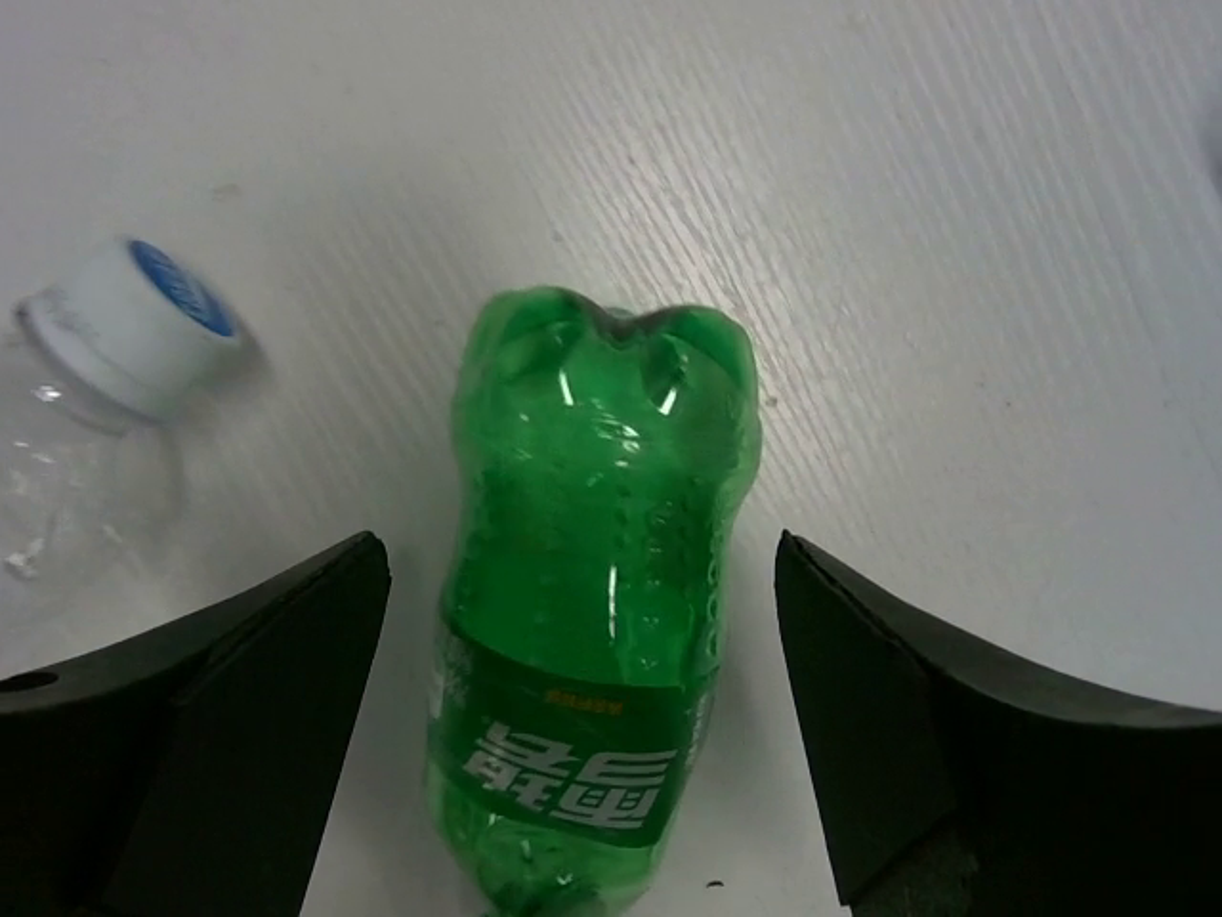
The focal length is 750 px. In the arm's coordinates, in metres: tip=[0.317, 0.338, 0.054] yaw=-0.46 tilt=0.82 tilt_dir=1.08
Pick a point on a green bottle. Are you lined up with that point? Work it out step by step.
Green bottle: pixel (608, 425)
Spot straight below the gripper: (579, 553)
Offset right in the image ≈ 0.005 m
Offset up in the image ≈ 0.026 m
Image right, in the arm's axes = (cos(yaw), sin(yaw)) = (cos(-0.46), sin(-0.46)) = (0.896, -0.444)
Image up, in the arm's axes = (-sin(yaw), cos(yaw)) = (0.444, 0.896)
Move = offset right × image right + offset up × image up = 0.005 × (0.896, -0.444) + 0.026 × (0.444, 0.896) = (0.016, 0.021) m
Goal = tip + move = (0.317, 0.338) + (0.016, 0.021) = (0.333, 0.359) m
Length of the move = √(0.016² + 0.021²) = 0.026 m
Lined up (within 0.02 m)? 0.026 ≥ 0.02, so no
